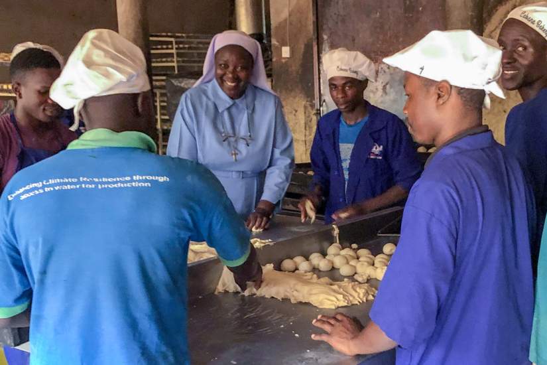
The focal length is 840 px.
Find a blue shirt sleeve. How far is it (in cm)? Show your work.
Position in the image: (419, 267)
Edges: (399, 345), (437, 184)
Size in the image = sqrt((437 - 399)^2 + (345 - 184)^2) = 165 px
Physical size ≈ 40.3 cm
Distance = focal length * physical size / size in the image = 840 * 40.3 / 165 = 205.2 cm
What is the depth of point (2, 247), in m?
1.996
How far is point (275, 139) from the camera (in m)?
3.365
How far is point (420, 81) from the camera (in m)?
2.133
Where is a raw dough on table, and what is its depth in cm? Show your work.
Position in the image: (302, 289)
Edges: (219, 281), (373, 295)
Size in the image = sqrt((373 - 219)^2 + (295 - 281)^2) = 155 px
Physical size ≈ 48.6 cm
Distance = focal length * physical size / size in the image = 840 * 48.6 / 155 = 263.4 cm
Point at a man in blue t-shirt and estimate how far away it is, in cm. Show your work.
Position in the image: (357, 146)
Edges: (351, 51), (363, 213)
Size in the image = sqrt((363 - 351)^2 + (213 - 51)^2) = 162 px
Physical size ≈ 67.1 cm
Distance = focal length * physical size / size in the image = 840 * 67.1 / 162 = 347.9 cm
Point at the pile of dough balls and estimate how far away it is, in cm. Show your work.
Position in the image: (345, 261)
Edges: (281, 263), (390, 260)
Size in the image = sqrt((390 - 281)^2 + (263 - 260)^2) = 109 px
Physical size ≈ 37.8 cm
Distance = focal length * physical size / size in the image = 840 * 37.8 / 109 = 291.3 cm
